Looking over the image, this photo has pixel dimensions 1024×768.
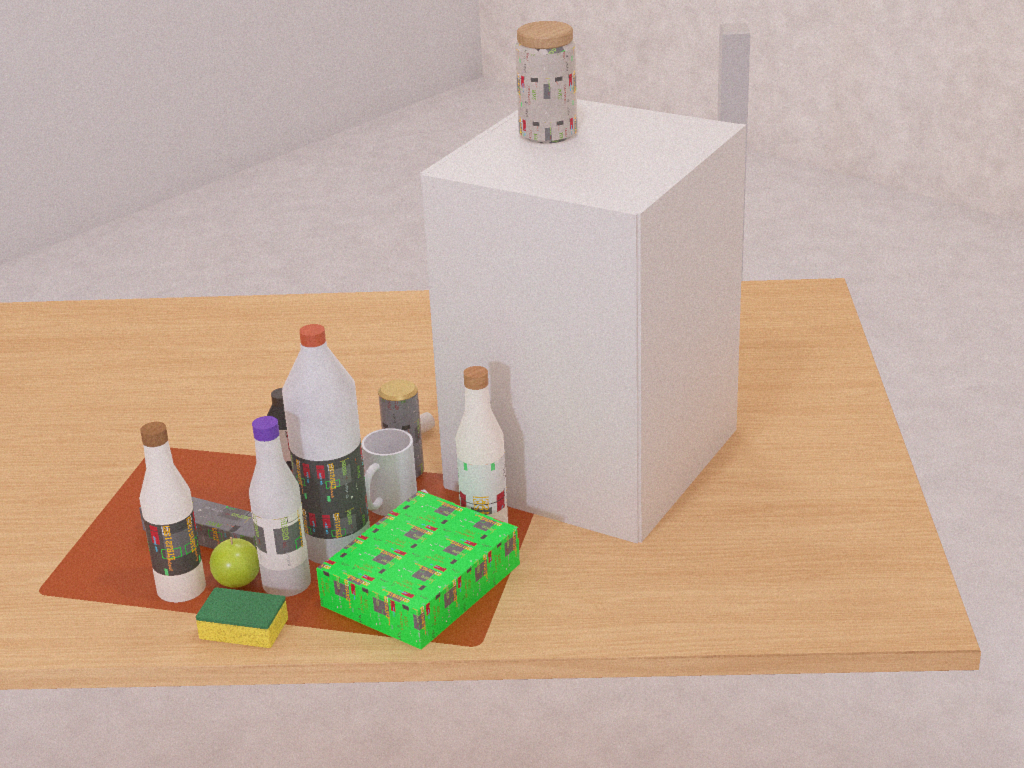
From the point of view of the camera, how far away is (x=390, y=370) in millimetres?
2457

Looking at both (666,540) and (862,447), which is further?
(862,447)

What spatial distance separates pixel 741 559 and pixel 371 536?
459mm

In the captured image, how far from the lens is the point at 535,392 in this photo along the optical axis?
6.592 feet

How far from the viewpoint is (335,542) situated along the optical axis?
79.07 inches

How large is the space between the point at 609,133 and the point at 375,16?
3.521 m

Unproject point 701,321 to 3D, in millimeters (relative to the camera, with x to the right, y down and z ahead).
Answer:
(242, -80, 2055)

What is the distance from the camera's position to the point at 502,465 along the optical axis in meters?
2.020

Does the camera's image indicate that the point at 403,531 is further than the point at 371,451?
No

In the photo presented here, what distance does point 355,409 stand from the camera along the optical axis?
195.3 cm

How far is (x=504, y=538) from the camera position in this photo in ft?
6.435

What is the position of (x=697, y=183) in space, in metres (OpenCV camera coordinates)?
(0.224, -0.242, 1.943)

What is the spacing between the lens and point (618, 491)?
2014mm

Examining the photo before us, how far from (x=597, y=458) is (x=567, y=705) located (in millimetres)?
999

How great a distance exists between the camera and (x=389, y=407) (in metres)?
2.125

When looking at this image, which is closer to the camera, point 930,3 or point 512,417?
point 512,417

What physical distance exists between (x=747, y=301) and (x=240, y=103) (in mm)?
2865

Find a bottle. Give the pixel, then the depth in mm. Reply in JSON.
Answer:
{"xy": [481, 450], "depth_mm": 1989}
